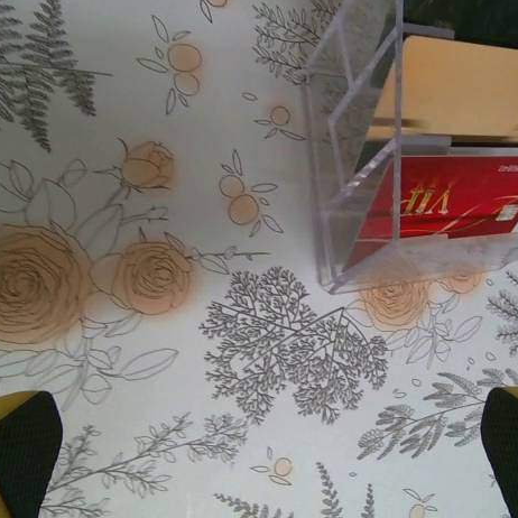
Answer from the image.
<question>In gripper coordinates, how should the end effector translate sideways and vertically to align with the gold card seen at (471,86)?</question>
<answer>7.2 cm to the right and 5.7 cm up</answer>
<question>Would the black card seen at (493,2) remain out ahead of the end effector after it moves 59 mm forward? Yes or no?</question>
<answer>yes</answer>
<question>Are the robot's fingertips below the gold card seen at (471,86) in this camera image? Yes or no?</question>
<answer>yes</answer>
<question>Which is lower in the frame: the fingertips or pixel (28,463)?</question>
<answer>pixel (28,463)</answer>
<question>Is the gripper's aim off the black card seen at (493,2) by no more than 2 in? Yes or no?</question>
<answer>no</answer>
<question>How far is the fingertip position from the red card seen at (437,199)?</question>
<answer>11.0 cm</answer>
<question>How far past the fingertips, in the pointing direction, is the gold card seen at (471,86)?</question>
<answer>9.5 cm</answer>
